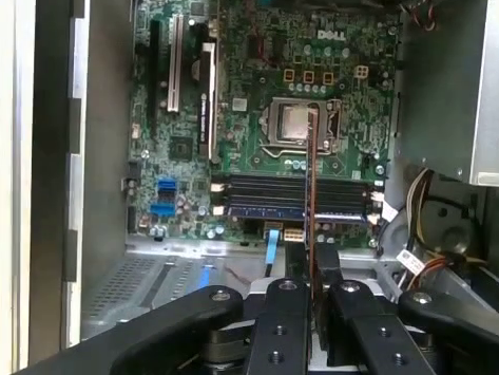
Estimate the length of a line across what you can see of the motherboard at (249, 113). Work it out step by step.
Actual span ~ 24.6 cm
Edges: (131, 106), (391, 123)
Span in pixels = sqrt((391 - 131)**2 + (123 - 106)**2) = 261 px
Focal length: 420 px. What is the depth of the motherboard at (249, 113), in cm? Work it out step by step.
Distance from the camera = focal length * actual span / span in pixels = 420 * 24.6 / 261 = 39.6 cm
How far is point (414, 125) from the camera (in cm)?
36.3
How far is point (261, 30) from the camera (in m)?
0.387
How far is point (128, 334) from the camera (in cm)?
9.0
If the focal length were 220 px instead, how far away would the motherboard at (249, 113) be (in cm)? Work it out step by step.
Distance from the camera = focal length * actual span / span in pixels = 220 * 24.6 / 261 = 20.7 cm
